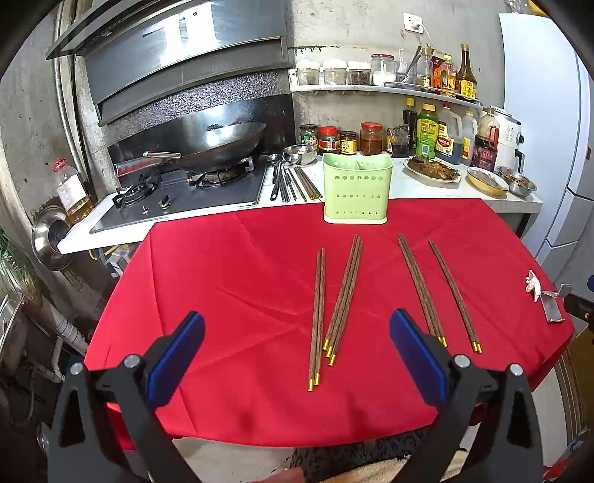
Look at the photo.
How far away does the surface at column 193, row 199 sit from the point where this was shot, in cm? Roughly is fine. Around 65 cm
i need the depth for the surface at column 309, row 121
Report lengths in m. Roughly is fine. Around 0.81 m
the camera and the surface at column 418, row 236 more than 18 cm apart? Yep
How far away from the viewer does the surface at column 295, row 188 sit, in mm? Around 646 mm
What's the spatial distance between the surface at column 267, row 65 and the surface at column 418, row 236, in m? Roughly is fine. Around 0.76 m
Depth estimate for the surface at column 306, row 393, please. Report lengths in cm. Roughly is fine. Around 24 cm
